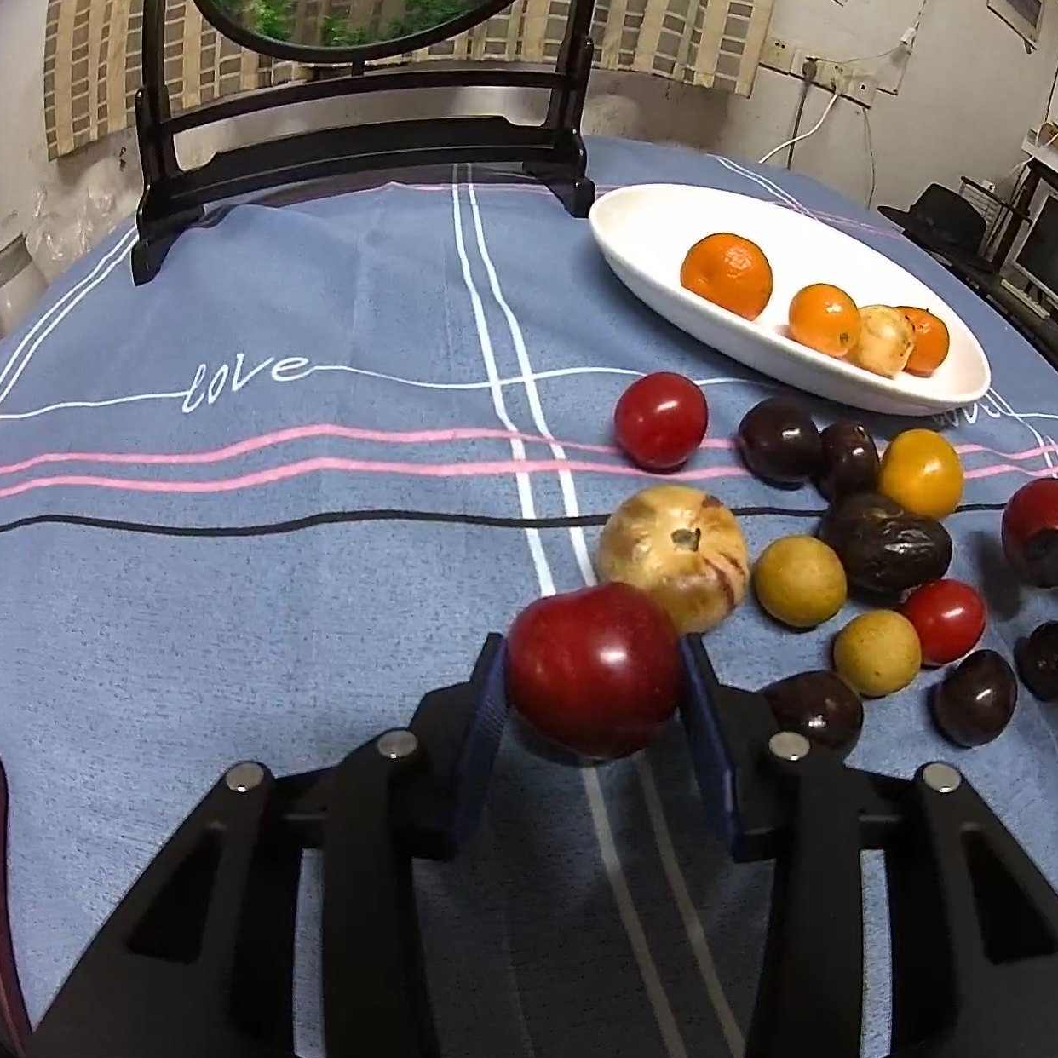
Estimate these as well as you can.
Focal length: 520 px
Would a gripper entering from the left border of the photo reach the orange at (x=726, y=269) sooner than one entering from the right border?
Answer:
no
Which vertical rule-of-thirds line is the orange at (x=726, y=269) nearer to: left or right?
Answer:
right
